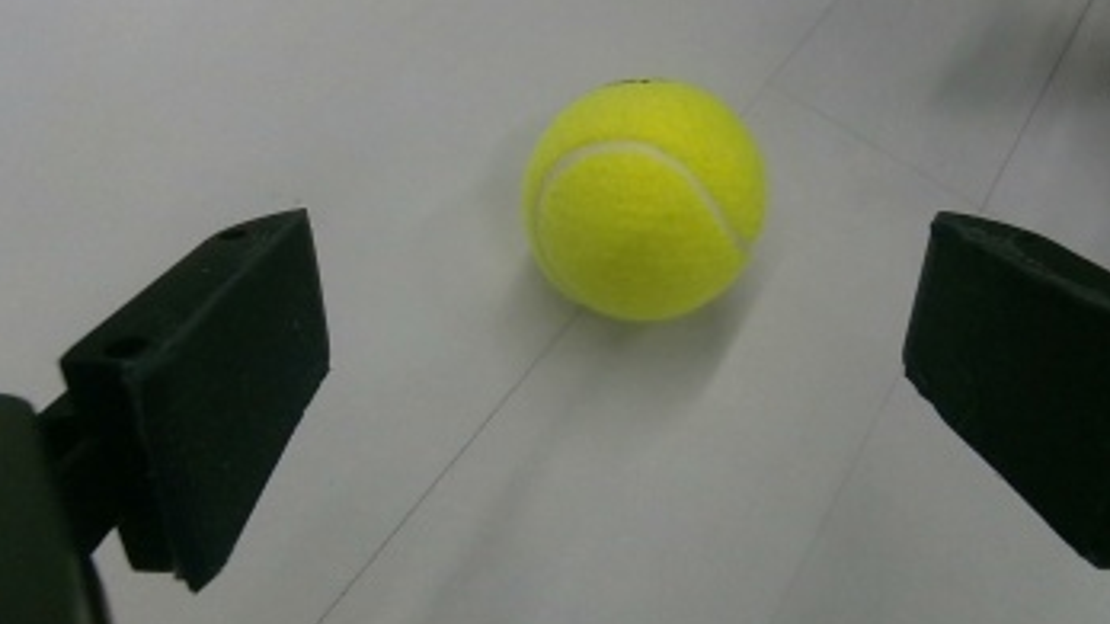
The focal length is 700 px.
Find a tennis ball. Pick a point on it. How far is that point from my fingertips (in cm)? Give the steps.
Where the fingertips would meet: at (603, 277), depth ~ 10.8 cm
Tennis ball: at (644, 171), depth ~ 16.6 cm
Ahead = object depth - fingertip depth = 16.6 - 10.8 = 5.8 cm
Right of the fingertips ~ 1.2 cm
Down from the fingertips ~ -2.8 cm
Distance = sqrt(ahead**2 + right**2 + down**2) = sqrt(5.8**2 + 1.2**2 + (-2.8)**2) = 6.6 cm
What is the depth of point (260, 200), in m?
0.221
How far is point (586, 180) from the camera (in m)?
0.170
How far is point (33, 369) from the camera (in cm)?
18.7
